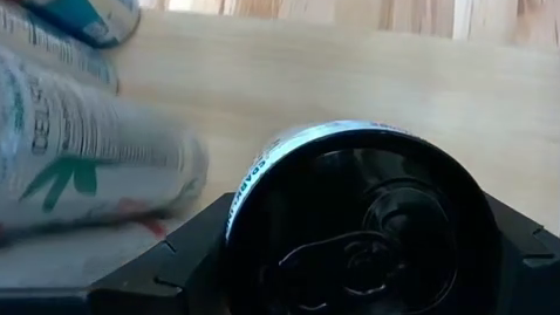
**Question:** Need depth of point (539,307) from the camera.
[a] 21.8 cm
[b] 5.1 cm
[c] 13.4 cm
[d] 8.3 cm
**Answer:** b

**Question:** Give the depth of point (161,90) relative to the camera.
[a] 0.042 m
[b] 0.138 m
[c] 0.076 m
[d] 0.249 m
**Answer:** d

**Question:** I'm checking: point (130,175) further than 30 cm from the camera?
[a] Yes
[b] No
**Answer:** b

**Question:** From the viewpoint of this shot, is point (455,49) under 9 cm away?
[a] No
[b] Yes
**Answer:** a

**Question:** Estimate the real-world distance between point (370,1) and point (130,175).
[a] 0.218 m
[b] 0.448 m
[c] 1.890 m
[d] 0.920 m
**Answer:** a

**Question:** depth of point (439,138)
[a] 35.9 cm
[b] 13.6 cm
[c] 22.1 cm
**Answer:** c

